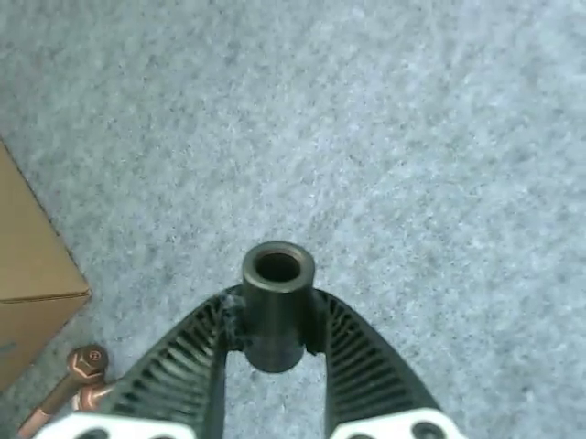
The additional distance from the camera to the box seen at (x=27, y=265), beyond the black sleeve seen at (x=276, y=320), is ten centimetres.
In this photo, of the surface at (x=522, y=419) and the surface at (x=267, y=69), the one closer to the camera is the surface at (x=522, y=419).
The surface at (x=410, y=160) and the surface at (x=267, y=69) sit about eight centimetres from each other.
